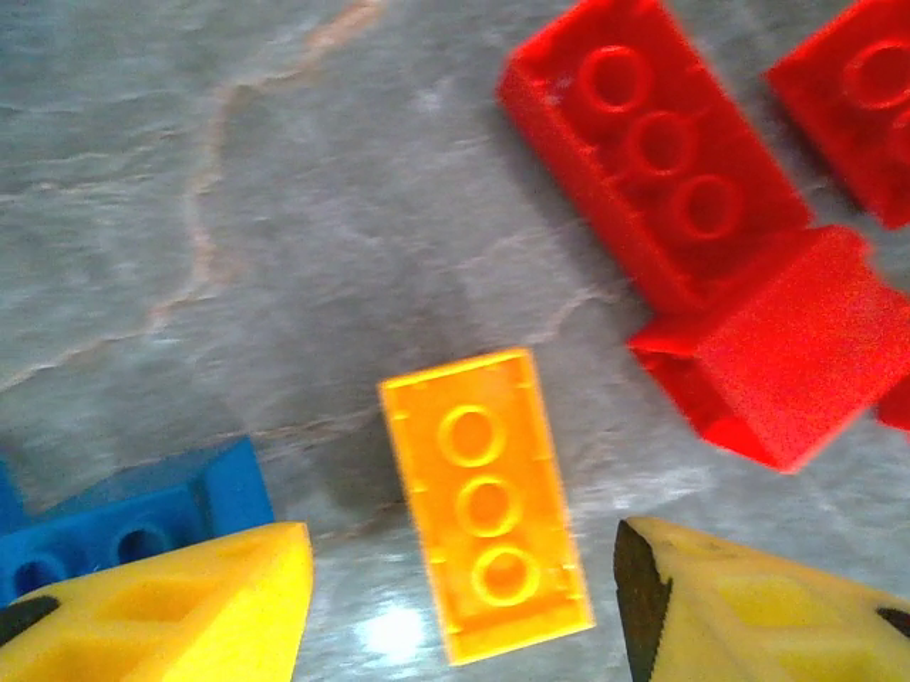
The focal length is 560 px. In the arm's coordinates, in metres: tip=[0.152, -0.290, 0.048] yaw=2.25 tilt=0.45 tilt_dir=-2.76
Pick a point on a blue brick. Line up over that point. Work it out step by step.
Blue brick: pixel (135, 519)
Spot straight below the gripper: (438, 500)
Gap right in the picture ≈ -0.053 m
Gap up in the picture ≈ 0.006 m (as if seen from straight overhead; perspective puts the point's pixel below the landing spot)
Picture right, in the arm's axes = (cos(yaw), sin(yaw)) = (cos(2.25), sin(2.25)) = (-0.628, 0.778)
Picture up, in the arm's axes = (-sin(yaw), cos(yaw)) = (-0.778, -0.628)
Move = gap right × picture right + gap up × picture up = -0.053 × (-0.628, 0.778) + 0.006 × (-0.778, -0.628) = (0.029, -0.045) m
Goal = tip + move = (0.152, -0.290) + (0.029, -0.045) = (0.181, -0.335) m
Distance to move = √(0.029² + (-0.045)²) = 0.054 m
Lined up already (within 0.02 m)? 0.054 ≥ 0.02, so no
